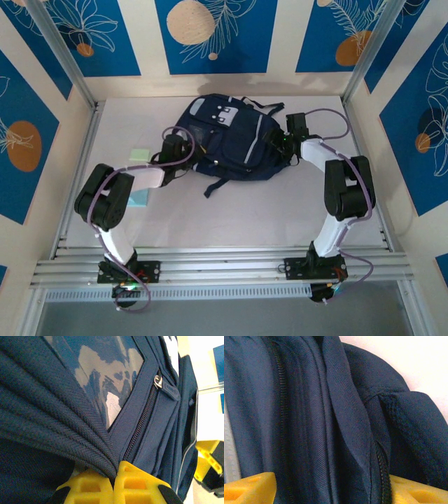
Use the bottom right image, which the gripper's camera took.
**Question:** gripper-frame offset to the bag @ (304, 418)? Round it.
**Answer:** 1 centimetre to the left / 3 centimetres up / 2 centimetres forward

